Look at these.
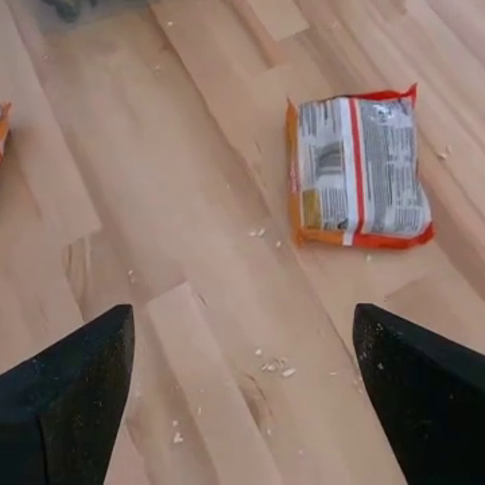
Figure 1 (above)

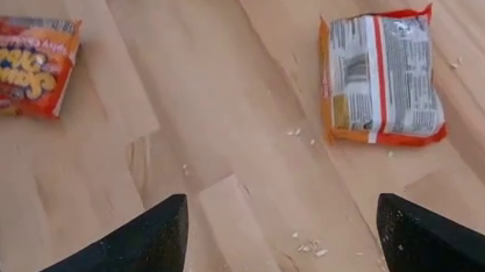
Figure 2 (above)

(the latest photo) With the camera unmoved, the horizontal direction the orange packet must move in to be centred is left.
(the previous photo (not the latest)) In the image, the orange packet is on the right.
